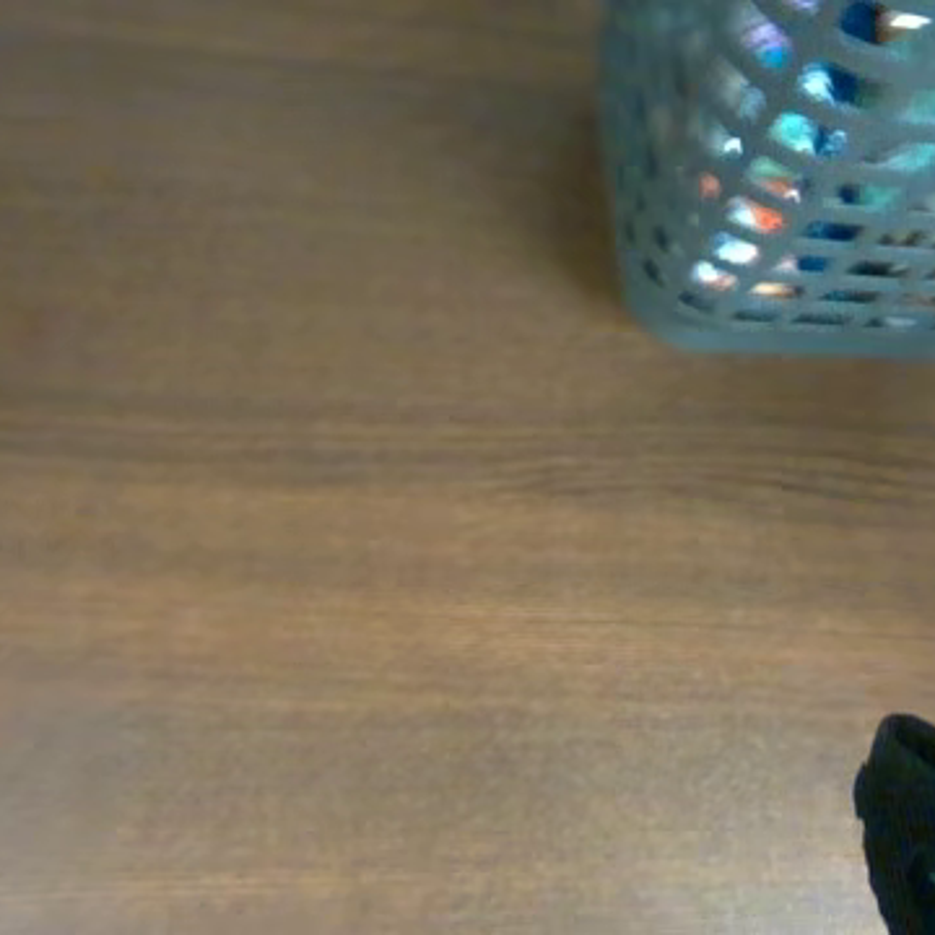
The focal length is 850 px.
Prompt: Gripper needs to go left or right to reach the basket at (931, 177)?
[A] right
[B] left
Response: [A]

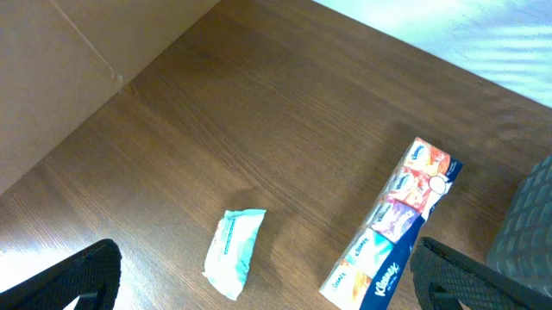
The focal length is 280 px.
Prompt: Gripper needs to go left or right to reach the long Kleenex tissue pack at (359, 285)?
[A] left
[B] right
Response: [B]

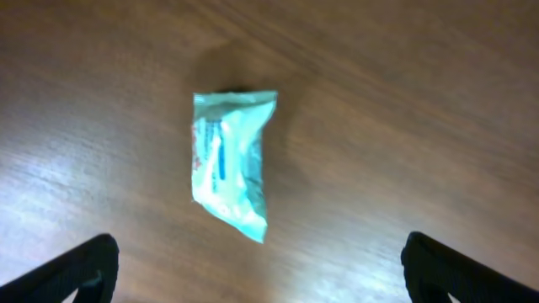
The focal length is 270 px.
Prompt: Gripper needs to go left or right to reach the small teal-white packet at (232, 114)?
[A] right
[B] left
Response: [B]

